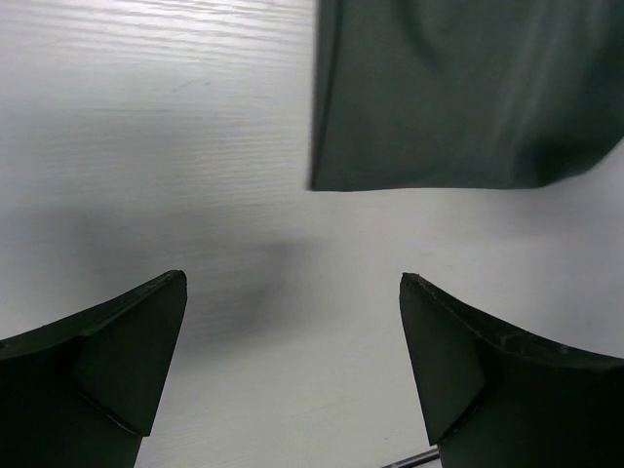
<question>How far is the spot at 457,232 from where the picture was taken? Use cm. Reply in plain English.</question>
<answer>Seen from the camera, the spot at 457,232 lies at a depth of 26.0 centimetres.</answer>
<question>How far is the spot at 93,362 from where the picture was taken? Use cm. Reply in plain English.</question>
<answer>Seen from the camera, the spot at 93,362 lies at a depth of 8.7 centimetres.</answer>
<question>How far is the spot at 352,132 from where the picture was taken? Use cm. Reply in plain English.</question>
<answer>Seen from the camera, the spot at 352,132 lies at a depth of 20.3 centimetres.</answer>
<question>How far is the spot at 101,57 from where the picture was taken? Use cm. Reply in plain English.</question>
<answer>Seen from the camera, the spot at 101,57 lies at a depth of 15.3 centimetres.</answer>
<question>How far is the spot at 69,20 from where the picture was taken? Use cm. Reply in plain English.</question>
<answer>Seen from the camera, the spot at 69,20 lies at a depth of 14.5 centimetres.</answer>
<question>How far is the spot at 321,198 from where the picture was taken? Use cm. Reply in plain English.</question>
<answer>Seen from the camera, the spot at 321,198 lies at a depth of 21.3 centimetres.</answer>
